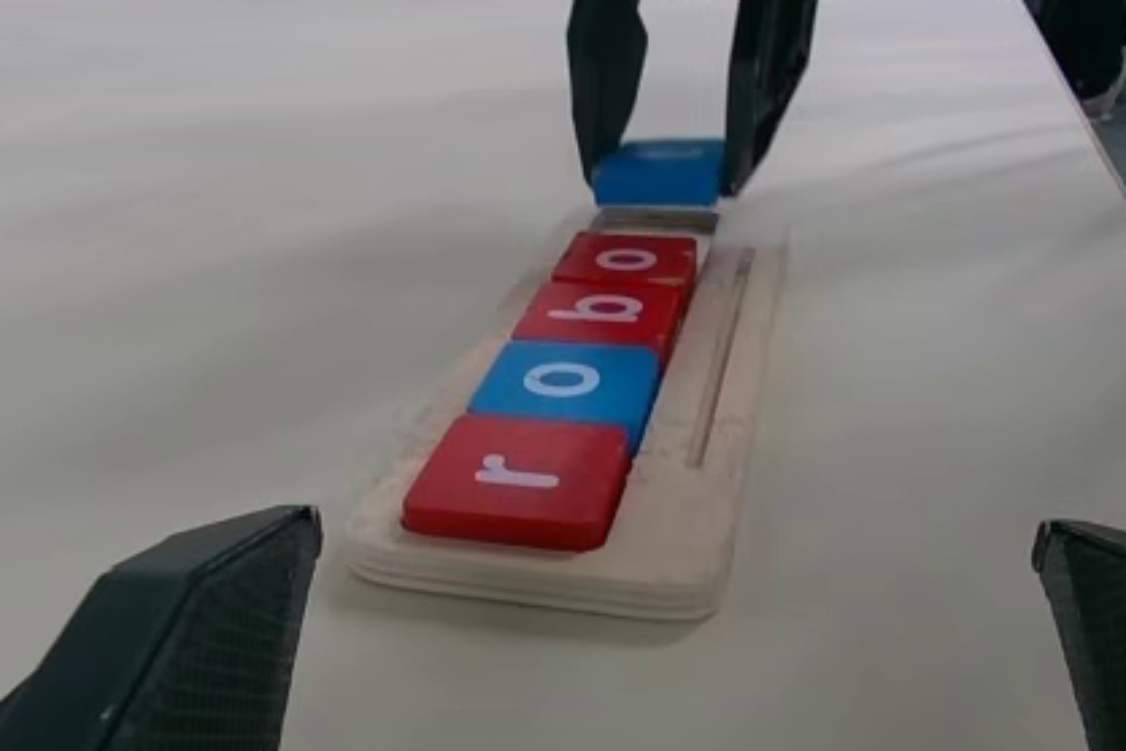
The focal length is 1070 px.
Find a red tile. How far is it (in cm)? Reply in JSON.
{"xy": [506, 479], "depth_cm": 16.1}
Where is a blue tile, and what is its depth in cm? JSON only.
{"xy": [535, 382], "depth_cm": 18.7}
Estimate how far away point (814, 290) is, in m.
0.244
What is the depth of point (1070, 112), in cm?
38.2
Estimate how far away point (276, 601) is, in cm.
9.1
